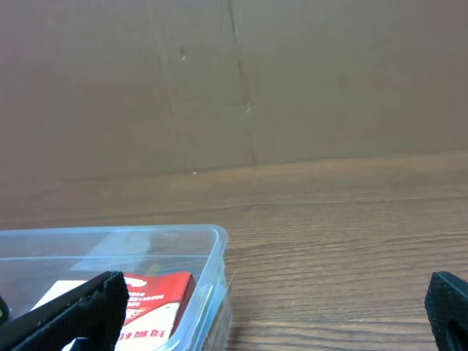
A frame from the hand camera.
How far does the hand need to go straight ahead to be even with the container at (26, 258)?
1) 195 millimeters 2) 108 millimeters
1

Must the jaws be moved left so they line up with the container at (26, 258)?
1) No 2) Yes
2

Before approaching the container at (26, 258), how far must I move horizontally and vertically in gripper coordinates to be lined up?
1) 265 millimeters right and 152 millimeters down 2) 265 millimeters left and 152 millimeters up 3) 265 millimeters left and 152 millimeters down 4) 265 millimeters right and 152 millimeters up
3

